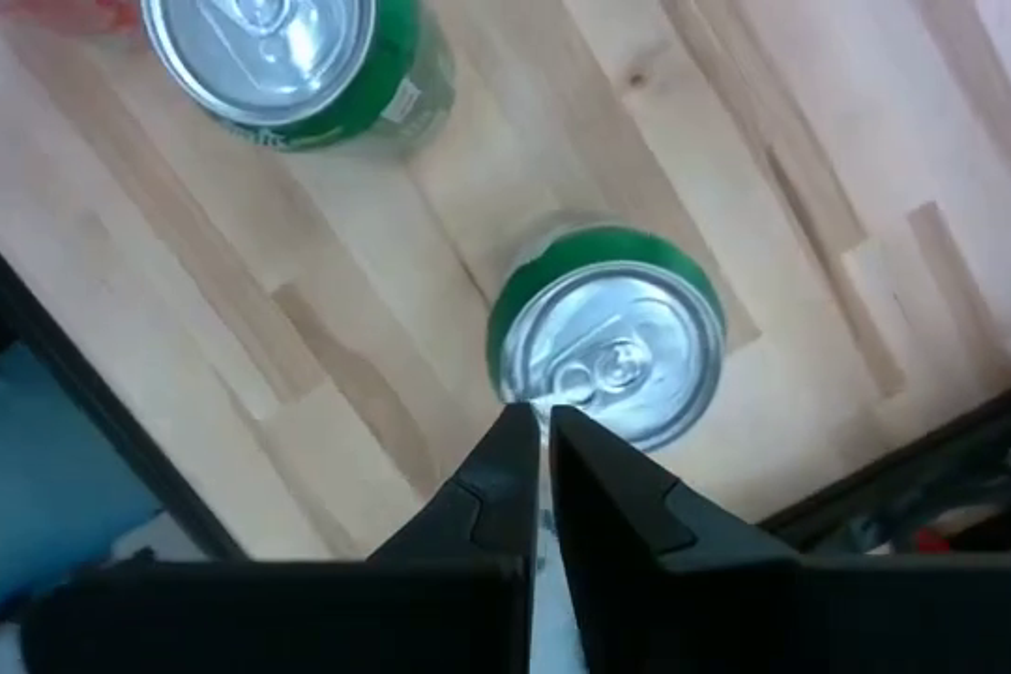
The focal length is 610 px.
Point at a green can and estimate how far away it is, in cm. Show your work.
Location: (611, 354)
Endpoints: (502, 290), (719, 368)
Size in the image = √((719 - 502)² + (368 - 290)²) = 231 px
Real size ≈ 5.9 cm
Depth = focal length × real size / size in the image = 610 × 5.9 / 231 = 15.6 cm
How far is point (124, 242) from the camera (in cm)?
28.0
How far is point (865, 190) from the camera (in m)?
0.252
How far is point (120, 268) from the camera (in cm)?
28.3
